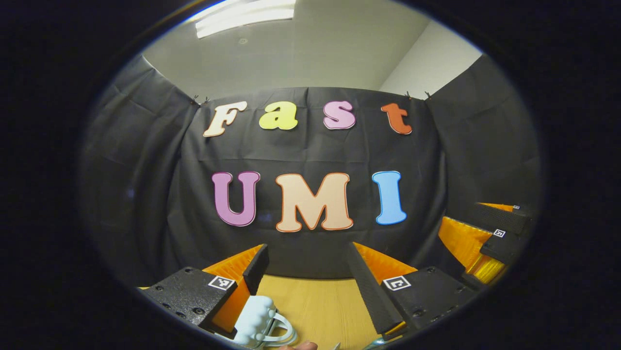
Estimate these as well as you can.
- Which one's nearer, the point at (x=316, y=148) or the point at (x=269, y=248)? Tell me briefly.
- Looks like the point at (x=269, y=248).
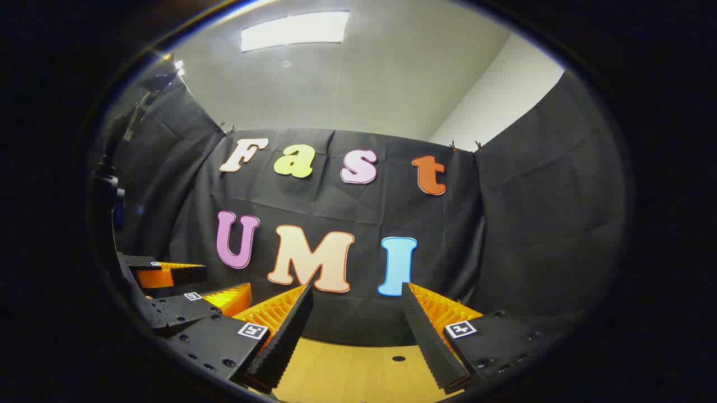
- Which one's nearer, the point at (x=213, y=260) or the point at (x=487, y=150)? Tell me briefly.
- Looks like the point at (x=213, y=260).
